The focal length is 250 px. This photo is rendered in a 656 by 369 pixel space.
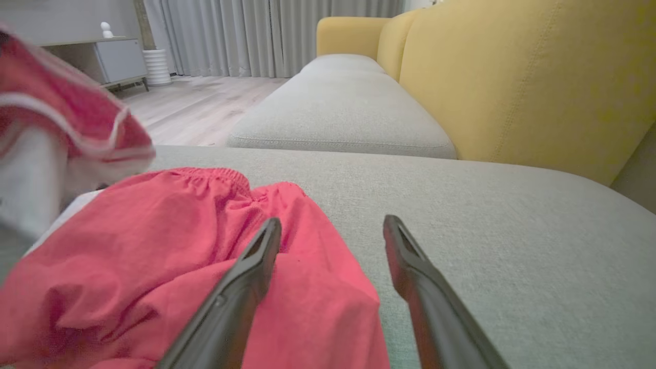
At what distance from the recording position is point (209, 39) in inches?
125.85

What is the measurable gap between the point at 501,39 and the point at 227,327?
0.659m

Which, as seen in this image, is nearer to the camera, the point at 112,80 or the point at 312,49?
the point at 112,80

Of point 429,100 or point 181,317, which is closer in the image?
point 181,317

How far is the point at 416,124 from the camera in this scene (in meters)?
0.630

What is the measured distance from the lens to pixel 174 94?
246.5 cm

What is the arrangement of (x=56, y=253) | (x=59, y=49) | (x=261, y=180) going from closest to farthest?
(x=56, y=253), (x=261, y=180), (x=59, y=49)

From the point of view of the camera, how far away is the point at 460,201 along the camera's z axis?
0.303 meters

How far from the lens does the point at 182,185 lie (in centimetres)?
19.1

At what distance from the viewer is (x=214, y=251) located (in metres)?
0.165

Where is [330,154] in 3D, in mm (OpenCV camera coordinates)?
(3, -82, 411)

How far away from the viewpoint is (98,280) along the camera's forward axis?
0.127 metres

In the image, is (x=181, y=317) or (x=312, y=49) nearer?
(x=181, y=317)

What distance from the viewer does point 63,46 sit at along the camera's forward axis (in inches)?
76.08

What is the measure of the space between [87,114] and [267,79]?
136.05 inches

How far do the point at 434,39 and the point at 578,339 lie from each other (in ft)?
3.268

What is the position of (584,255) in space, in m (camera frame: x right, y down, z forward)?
(0.248, 0.049, 0.236)

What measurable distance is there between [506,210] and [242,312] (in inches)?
12.47

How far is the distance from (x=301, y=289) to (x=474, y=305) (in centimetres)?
14.3

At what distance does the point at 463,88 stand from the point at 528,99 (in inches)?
7.85

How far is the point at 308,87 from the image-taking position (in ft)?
3.003

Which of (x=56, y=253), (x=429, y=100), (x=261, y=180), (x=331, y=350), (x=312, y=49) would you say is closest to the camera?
(x=331, y=350)

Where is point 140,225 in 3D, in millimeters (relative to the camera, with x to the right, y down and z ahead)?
(-111, 12, 147)
